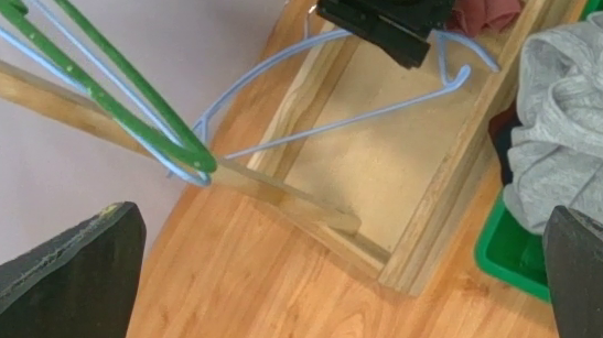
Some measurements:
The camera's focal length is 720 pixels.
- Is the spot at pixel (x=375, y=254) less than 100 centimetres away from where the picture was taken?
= Yes
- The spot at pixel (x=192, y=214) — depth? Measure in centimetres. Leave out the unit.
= 90.9
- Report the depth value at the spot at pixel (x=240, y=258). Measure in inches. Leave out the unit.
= 32.8
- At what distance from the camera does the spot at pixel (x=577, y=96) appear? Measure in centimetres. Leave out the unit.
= 47.3
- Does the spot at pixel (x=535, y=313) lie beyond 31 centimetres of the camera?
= Yes
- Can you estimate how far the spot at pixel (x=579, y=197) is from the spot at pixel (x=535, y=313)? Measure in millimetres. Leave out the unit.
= 164
